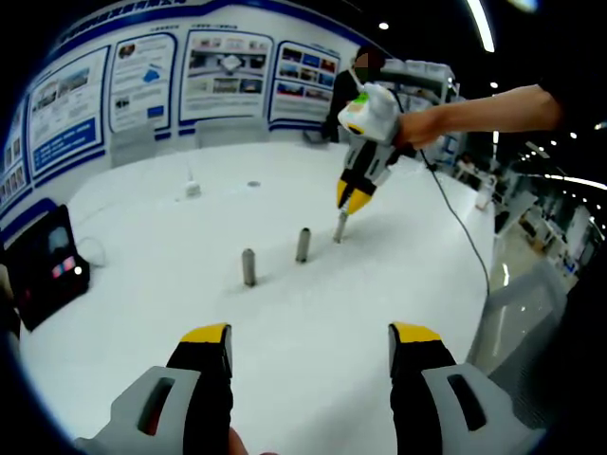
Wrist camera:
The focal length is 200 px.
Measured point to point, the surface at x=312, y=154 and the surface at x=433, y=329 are 87.4 cm apart.
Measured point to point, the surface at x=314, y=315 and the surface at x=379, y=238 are 23.0 cm apart.
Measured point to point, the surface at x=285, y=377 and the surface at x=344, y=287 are 15.1 cm apart.
